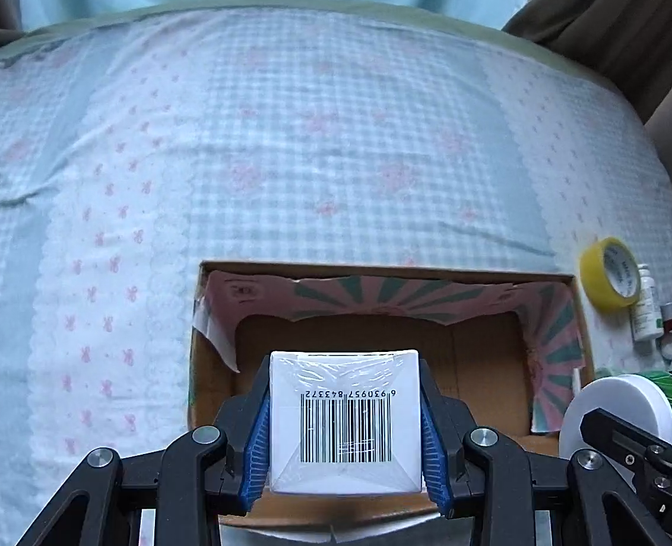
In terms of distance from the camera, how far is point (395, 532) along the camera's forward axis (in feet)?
0.865

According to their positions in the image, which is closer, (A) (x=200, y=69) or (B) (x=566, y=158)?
(A) (x=200, y=69)

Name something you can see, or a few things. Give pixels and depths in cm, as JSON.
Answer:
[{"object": "small red-sided carton", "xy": [345, 417], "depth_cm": 9.0}, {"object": "bed", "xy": [287, 150], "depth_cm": 38.3}, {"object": "open cardboard box", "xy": [554, 352], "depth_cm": 28.9}]

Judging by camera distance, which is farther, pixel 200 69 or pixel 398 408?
pixel 200 69

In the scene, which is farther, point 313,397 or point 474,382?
point 474,382

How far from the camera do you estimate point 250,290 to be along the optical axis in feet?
0.865

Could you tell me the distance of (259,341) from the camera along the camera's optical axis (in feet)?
1.002

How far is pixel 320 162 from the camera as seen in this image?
38.3cm

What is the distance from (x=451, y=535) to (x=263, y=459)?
0.298 metres

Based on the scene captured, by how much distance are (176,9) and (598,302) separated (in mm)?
765

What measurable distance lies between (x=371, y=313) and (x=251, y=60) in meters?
0.373

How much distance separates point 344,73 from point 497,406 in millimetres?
443

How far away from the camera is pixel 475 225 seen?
0.386 meters

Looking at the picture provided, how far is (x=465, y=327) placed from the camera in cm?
34.0

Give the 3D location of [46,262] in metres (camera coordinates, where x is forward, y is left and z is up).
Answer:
(0.298, 0.307, 0.012)

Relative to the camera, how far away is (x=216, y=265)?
0.760 ft

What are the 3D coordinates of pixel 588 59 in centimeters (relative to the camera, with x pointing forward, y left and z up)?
(61.7, -60.9, 52.4)

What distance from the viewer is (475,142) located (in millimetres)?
432
